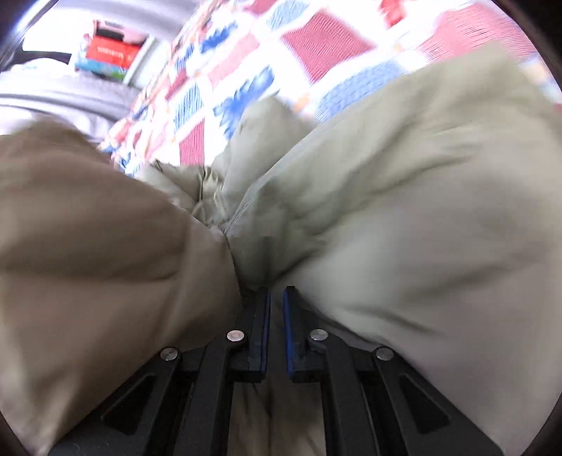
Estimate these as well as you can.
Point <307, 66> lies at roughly 201 mm from the camera.
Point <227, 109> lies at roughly 301 mm from the camera.
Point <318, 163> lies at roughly 111 mm from the camera.
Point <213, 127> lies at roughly 323 mm from the camera.
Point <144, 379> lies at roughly 51 mm from the camera.
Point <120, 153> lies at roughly 672 mm from the camera.
